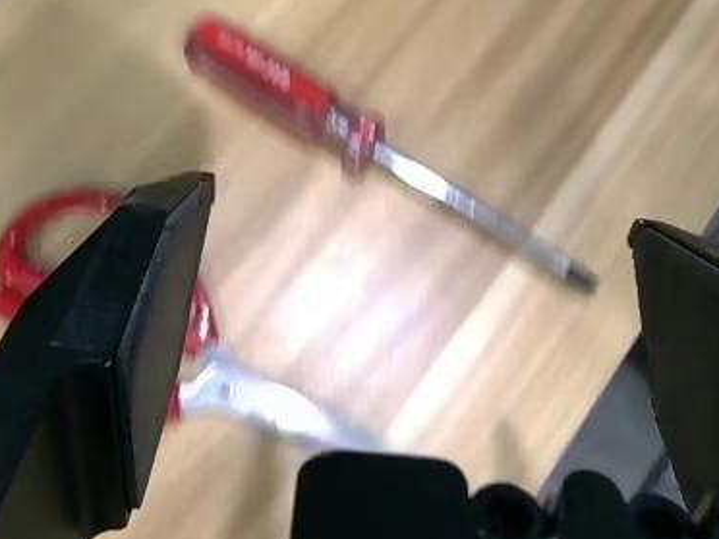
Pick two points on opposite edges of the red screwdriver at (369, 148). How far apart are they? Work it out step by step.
Physical size ≈ 18.1 cm
Opposite edges: (190, 29), (585, 291)
Size in pixels = sqrt((585 - 190)^2 + (291 - 29)^2) = 474 px
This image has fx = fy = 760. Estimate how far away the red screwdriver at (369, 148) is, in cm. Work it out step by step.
Depth = focal length * physical size / size in pixels = 760 * 18.1 / 474 = 29.0 cm
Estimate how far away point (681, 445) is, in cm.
10.2
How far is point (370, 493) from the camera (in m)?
0.06
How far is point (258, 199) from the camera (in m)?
0.29
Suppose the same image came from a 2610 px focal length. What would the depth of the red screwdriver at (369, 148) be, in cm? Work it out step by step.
Depth = focal length * physical size / size in pixels = 2610 * 18.1 / 474 = 99.7 cm
